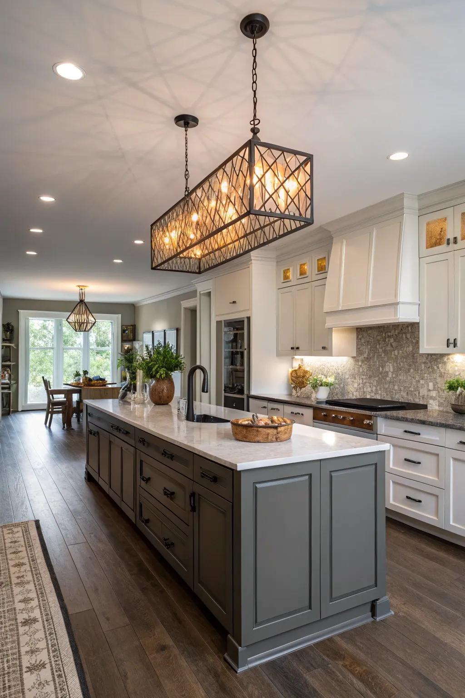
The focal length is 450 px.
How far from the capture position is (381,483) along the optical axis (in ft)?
7.67

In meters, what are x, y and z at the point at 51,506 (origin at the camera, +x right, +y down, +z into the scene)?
(-1.64, 1.42, 4.05)

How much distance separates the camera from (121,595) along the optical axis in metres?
2.55

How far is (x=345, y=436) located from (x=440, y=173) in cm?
218

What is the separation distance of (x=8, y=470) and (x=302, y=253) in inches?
171

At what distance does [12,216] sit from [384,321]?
3.69m

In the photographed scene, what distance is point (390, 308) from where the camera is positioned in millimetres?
3906

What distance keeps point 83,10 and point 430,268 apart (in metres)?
3.08

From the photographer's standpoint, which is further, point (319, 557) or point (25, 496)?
point (25, 496)

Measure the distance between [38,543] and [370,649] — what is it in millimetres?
2370

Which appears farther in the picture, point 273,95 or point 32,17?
point 273,95

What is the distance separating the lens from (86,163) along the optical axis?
10.6ft

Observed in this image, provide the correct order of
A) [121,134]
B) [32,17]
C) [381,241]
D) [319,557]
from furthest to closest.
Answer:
[381,241]
[121,134]
[319,557]
[32,17]

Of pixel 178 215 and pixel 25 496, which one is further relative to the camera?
pixel 25 496

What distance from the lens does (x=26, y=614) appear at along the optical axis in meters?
2.39

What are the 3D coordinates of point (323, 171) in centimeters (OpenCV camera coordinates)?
(69, -134, 338)

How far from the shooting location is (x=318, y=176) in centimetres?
349

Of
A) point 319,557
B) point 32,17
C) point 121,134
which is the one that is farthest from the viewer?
point 121,134

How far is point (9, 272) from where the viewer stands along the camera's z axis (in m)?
7.46

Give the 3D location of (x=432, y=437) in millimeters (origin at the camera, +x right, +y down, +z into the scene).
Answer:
(1506, 667, 3371)

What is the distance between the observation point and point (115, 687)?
71.8 inches

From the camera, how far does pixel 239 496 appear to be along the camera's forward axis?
193 cm

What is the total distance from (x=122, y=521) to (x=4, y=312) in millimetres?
8679
